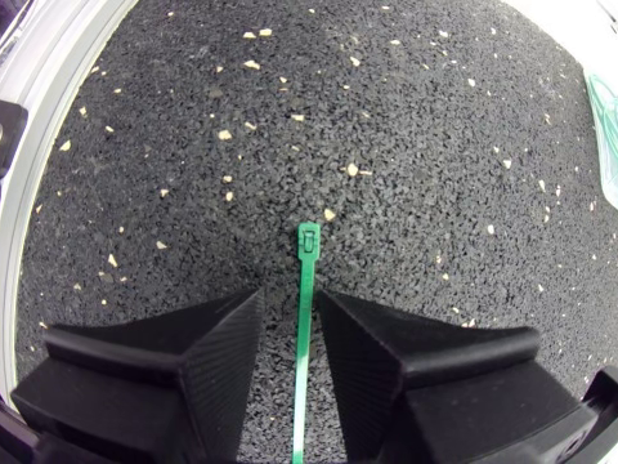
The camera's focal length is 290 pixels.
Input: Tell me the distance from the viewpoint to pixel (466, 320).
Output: 4.8 in.
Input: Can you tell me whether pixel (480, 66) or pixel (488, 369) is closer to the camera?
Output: Pixel (488, 369).
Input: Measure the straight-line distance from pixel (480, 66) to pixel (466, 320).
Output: 5.7 in.
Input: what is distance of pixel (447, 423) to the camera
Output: 1.2 in.
